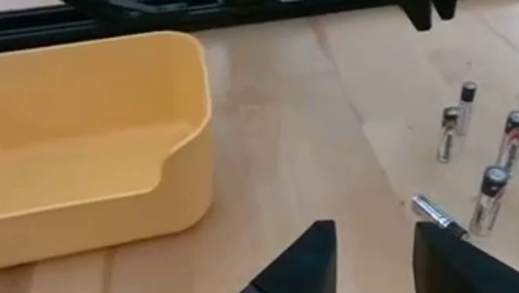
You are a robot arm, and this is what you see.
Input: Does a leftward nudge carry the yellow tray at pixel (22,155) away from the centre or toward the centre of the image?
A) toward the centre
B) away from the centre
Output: B)
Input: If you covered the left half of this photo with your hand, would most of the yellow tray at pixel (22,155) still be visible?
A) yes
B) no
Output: B)
